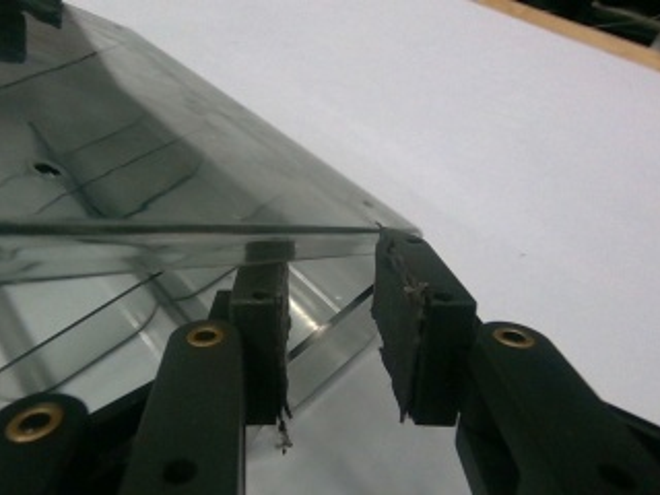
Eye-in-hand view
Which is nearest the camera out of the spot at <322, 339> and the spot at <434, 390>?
The spot at <434, 390>
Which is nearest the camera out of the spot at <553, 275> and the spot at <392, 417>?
The spot at <392, 417>
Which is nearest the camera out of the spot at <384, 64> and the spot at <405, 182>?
The spot at <405, 182>
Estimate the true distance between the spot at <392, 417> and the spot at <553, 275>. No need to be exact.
98mm
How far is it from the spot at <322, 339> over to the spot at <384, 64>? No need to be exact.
211mm
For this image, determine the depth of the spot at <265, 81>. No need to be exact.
283mm
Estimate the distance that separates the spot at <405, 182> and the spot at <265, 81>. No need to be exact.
120mm
